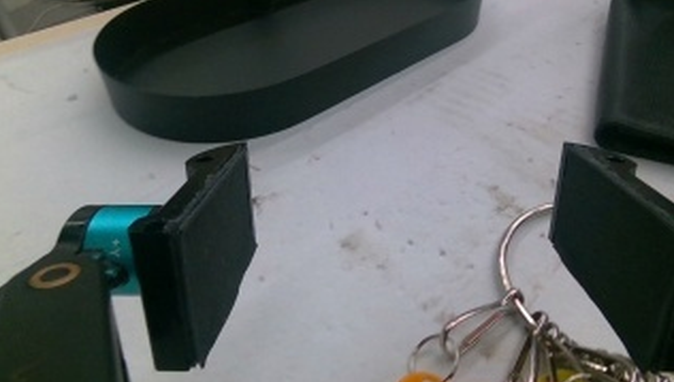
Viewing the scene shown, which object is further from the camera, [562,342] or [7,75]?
[7,75]

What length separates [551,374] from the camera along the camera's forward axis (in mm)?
149

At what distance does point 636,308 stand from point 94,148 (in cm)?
25.5

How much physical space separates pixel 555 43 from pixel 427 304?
0.247 m

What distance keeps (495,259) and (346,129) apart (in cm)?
11.0

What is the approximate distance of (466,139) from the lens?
9.73 inches

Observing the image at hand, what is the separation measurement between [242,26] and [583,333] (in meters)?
0.308

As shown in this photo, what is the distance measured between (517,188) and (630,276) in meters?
0.145

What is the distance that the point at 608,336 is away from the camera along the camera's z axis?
0.163 m

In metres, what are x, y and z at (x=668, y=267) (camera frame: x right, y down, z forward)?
(0.052, 0.012, 0.070)

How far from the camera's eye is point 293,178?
0.229 m

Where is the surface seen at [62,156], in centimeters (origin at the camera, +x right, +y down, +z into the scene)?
(-14.3, -1.8, 24.7)

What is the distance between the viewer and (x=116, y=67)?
297mm

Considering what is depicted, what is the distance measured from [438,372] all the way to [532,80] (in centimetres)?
21.0

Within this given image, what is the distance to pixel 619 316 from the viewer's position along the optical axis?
0.082 m

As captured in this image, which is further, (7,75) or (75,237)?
(7,75)

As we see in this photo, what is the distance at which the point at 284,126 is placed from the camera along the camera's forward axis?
10.07 inches

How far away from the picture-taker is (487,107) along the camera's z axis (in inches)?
10.53

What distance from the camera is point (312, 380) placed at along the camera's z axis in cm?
15.7

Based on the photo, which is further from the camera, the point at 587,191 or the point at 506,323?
the point at 506,323

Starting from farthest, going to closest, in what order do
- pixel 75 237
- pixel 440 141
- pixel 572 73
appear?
pixel 572 73 → pixel 440 141 → pixel 75 237

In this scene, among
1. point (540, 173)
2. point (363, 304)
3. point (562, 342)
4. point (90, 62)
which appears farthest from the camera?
point (90, 62)

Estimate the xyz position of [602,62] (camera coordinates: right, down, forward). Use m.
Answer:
(0.175, -0.084, 0.291)
